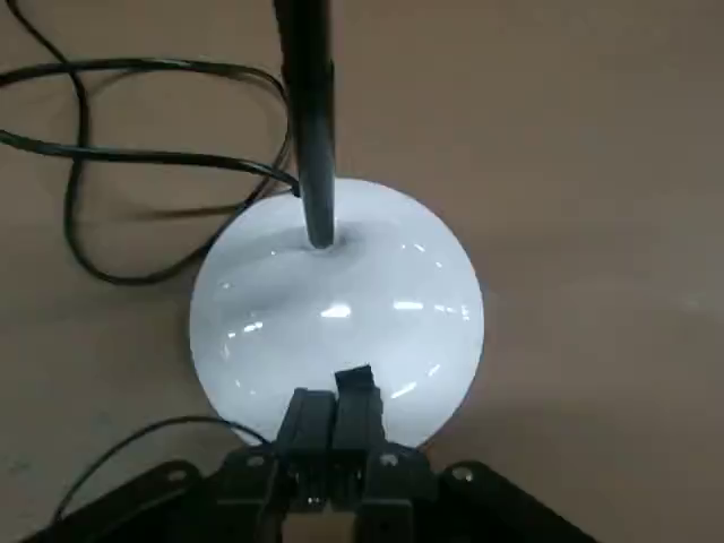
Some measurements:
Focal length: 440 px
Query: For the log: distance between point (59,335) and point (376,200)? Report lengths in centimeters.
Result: 16.6 centimeters
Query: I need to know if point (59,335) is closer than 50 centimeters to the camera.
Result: yes
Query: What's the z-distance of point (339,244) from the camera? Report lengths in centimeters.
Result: 21.4 centimeters
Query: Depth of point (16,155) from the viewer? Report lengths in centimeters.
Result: 22.9 centimeters
